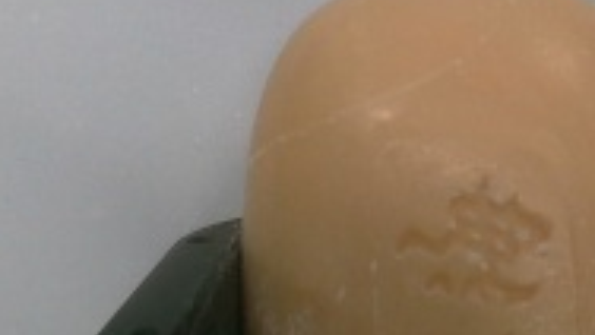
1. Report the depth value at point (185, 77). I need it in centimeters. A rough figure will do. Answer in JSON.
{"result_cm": 11}
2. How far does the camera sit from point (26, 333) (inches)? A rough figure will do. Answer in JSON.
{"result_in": 4}
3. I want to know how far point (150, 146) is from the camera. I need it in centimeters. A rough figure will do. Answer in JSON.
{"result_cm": 11}
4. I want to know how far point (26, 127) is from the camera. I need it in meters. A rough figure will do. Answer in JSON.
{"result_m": 0.11}
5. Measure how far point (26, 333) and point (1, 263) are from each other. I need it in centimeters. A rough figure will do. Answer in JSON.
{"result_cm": 1}
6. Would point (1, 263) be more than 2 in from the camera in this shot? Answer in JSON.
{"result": true}
